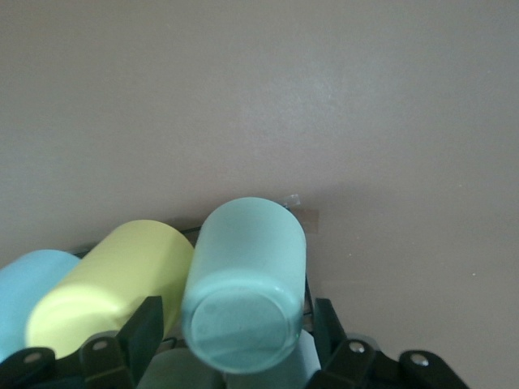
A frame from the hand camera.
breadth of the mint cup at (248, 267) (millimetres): 56
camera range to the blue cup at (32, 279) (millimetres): 186
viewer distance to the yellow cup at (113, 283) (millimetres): 147
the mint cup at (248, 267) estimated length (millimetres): 99
